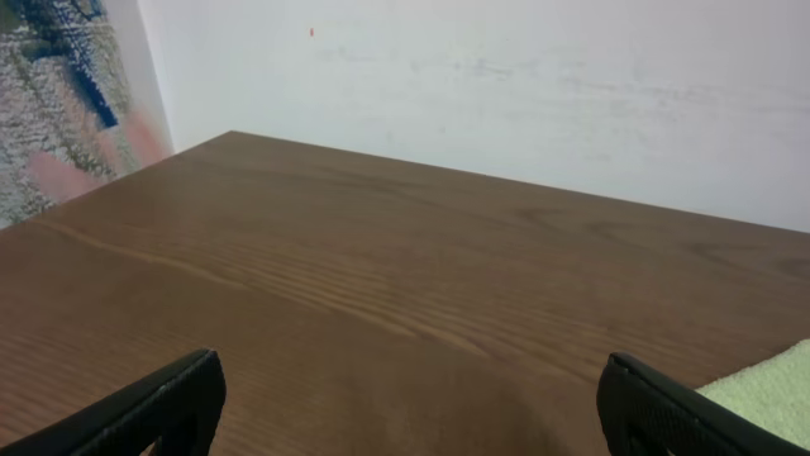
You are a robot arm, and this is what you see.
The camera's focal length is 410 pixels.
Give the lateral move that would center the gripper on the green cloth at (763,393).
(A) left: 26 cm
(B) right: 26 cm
B
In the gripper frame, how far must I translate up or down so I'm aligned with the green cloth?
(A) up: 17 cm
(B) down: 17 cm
B
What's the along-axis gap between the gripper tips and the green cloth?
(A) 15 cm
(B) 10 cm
A
